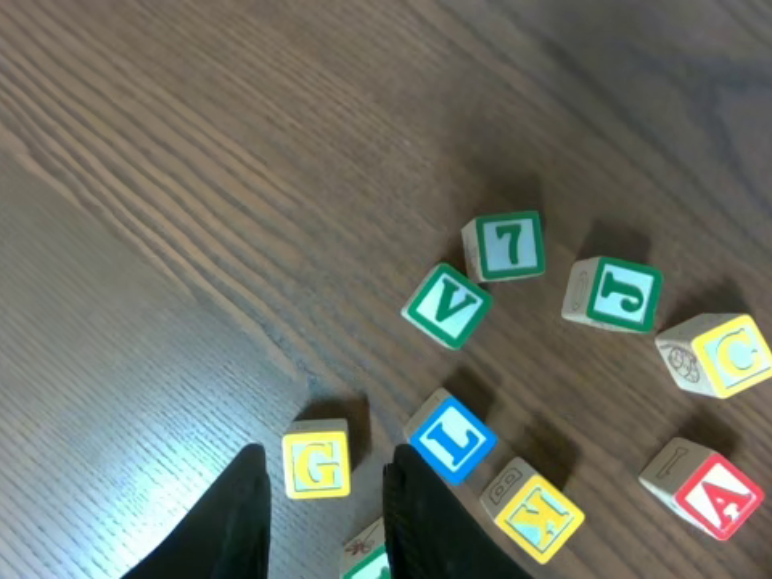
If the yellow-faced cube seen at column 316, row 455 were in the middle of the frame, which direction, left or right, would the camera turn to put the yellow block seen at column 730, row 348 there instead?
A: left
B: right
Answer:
B
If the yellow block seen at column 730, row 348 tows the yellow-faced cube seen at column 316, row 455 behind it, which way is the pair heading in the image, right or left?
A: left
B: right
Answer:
B
